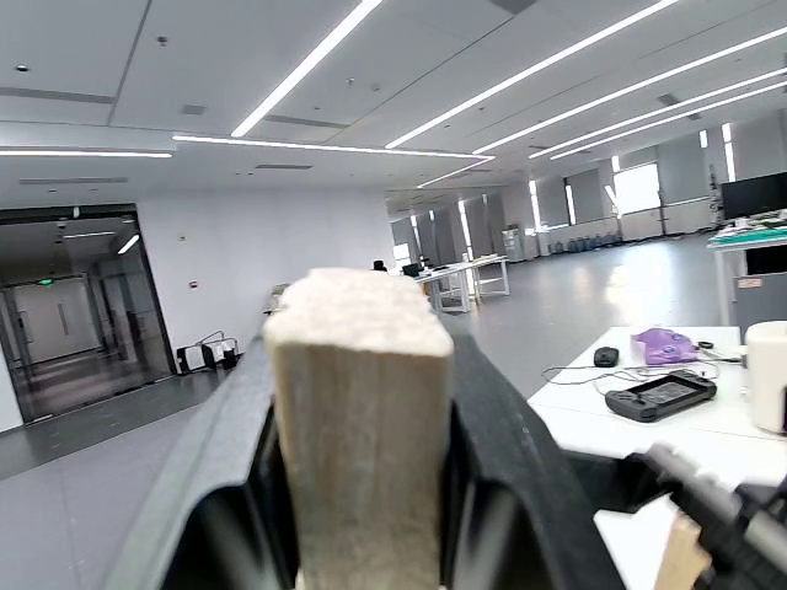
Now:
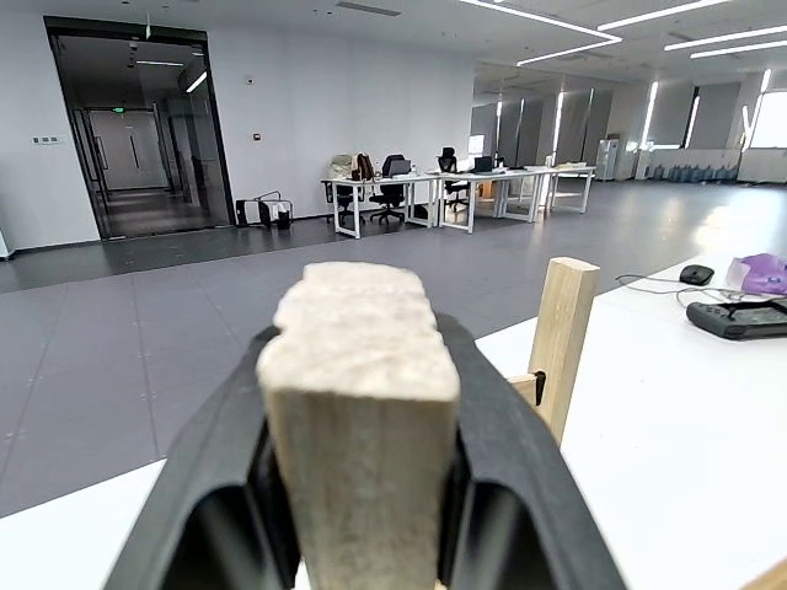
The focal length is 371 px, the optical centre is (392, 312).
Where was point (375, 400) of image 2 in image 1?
moved
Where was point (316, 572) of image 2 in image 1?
on the gripper
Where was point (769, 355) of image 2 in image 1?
[683, 429]
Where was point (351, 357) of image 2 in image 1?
moved
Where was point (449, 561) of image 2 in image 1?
on the gripper
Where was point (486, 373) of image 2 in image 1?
on the gripper
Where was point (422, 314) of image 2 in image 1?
on the gripper
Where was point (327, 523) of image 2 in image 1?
moved
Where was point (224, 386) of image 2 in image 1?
on the gripper
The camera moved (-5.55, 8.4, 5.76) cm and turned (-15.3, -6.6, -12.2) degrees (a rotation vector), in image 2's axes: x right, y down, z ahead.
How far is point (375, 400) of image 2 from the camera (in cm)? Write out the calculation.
In image 1: it moved, so can't triangulate
Depth: about 5.2 cm
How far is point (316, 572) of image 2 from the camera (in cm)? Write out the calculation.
In image 1: it moves with the camera, so can't triangulate
Depth: about 6.7 cm
